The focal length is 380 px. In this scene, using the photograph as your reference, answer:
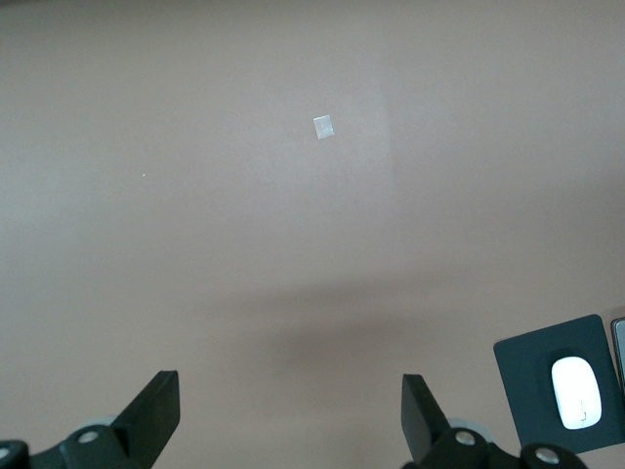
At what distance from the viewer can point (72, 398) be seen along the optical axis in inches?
23.91

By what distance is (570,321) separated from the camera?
55.7cm

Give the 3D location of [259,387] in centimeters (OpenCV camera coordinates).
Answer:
(-8.8, 23.2, 59.1)

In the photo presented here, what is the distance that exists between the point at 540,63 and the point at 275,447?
69.4 centimetres

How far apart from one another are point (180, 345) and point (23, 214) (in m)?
0.315

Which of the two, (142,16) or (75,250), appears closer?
(142,16)

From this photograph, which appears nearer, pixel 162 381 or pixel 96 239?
pixel 162 381

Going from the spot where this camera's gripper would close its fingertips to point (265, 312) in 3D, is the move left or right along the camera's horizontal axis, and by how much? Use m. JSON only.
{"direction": "left", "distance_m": 0.067}

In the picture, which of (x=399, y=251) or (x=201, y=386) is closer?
(x=399, y=251)

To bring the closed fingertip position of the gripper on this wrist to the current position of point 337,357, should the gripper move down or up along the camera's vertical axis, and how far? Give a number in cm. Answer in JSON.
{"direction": "down", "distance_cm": 11.9}

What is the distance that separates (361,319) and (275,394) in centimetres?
18.1

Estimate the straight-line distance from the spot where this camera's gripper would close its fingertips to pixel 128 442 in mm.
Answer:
69

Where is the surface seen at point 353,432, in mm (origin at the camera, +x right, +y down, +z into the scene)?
(59, 304, 591)

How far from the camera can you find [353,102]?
0.540 meters

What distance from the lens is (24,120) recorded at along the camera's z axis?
22.28 inches

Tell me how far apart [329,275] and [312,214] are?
94mm

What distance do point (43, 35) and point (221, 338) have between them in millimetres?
520

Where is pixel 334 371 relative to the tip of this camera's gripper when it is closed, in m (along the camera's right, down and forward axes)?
(0.039, 0.142, 0.418)

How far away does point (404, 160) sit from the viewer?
0.545m

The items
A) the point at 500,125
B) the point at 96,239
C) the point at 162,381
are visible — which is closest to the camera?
the point at 162,381

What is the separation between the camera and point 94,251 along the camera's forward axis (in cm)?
58.0

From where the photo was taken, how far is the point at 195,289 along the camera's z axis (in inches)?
22.79

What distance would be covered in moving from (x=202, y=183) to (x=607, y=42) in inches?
23.64

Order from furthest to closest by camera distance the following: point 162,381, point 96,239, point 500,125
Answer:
point 96,239 → point 500,125 → point 162,381

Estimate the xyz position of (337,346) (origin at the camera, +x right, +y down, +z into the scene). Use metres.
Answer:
(0.033, 0.164, 0.578)

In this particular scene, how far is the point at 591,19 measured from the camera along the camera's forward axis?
51.4cm

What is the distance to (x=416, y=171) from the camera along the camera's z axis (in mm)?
546
